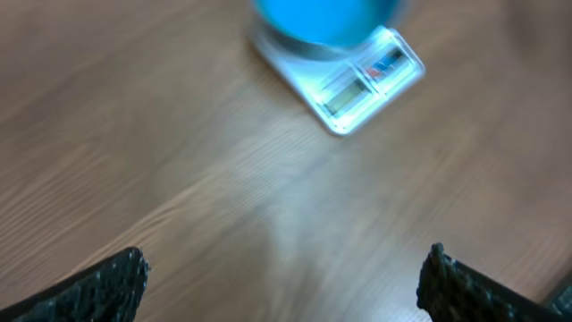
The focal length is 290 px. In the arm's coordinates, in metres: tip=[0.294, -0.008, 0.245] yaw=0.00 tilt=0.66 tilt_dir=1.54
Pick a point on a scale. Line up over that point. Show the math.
Scale: pixel (349, 86)
Spot straight below the gripper: (279, 234)
Offset right in the picture ≈ 0.084 m
Offset up in the picture ≈ 0.182 m
Picture right, in the arm's axes = (cos(yaw), sin(yaw)) = (cos(0.00), sin(0.00)) = (1.000, 0.000)
Picture up, in the arm's axes = (-sin(yaw), cos(yaw)) = (0.000, 1.000)
Move = offset right × picture right + offset up × picture up = 0.084 × (1.000, 0.000) + 0.182 × (0.000, 1.000) = (0.084, 0.182) m
Goal = tip + move = (0.294, -0.008) + (0.084, 0.182) = (0.378, 0.174) m
Distance to move = √(0.084² + 0.182²) = 0.200 m
Lined up before moving (within 0.02 m)? 0.200 ≥ 0.02, so no
